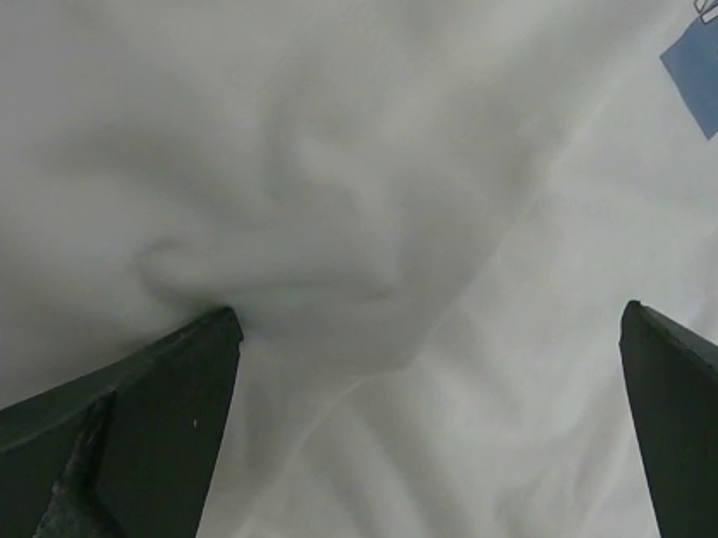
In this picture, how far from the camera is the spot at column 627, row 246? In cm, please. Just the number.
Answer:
19
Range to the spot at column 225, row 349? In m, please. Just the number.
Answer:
0.15
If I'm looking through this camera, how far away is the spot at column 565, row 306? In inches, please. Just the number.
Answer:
7
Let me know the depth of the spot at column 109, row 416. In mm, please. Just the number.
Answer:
96
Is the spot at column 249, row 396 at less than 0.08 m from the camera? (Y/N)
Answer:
N.
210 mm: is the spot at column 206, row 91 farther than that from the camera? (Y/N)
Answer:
N.
